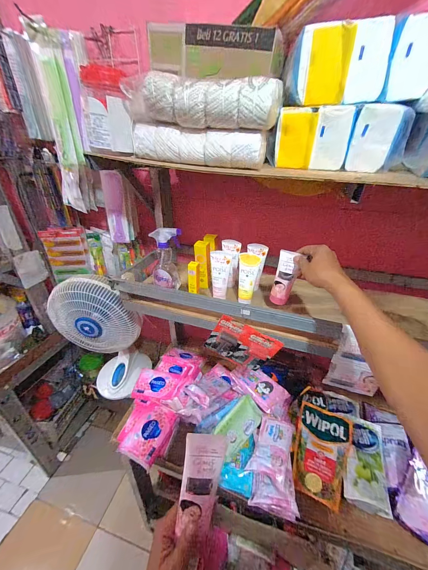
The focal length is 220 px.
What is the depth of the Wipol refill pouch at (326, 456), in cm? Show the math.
Endpoints: (328, 411), (312, 498)
Real size ≈ 25.7 cm
Size in pixels = √((328 - 312)² + (498 - 411)²) = 88 px
Distance = focal length · real size / size in pixels = 220 · 25.7 / 88 = 64.2 cm
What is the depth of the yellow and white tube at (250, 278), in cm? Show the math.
Endpoints: (250, 253), (248, 304)
Real size ≈ 13.9 cm
Size in pixels = √((250 - 248)² + (304 - 253)²) = 51 px
Distance = focal length · real size / size in pixels = 220 · 13.9 / 51 = 60.0 cm
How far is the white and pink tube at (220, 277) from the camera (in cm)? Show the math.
Endpoints: (220, 250), (220, 299)
Real size ≈ 13.5 cm
Size in pixels = 299 - 250 = 49 px
Distance = focal length · real size / size in pixels = 220 · 13.5 / 49 = 60.6 cm
